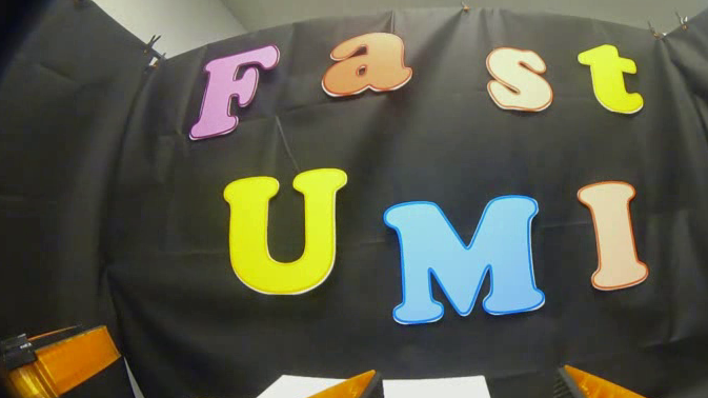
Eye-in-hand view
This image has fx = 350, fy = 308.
please estimate depth for the spot at (618, 196)
Answer in millimeters.

about 625 millimetres

please estimate depth for the spot at (235, 356)
Answer in millimeters.

about 713 millimetres

please estimate depth for the spot at (675, 172)
Answer in millimeters.

about 583 millimetres

please estimate depth for the spot at (502, 350)
Answer in millimeters.

about 613 millimetres

please estimate depth for the spot at (541, 63)
Answer in millimeters.

about 745 millimetres

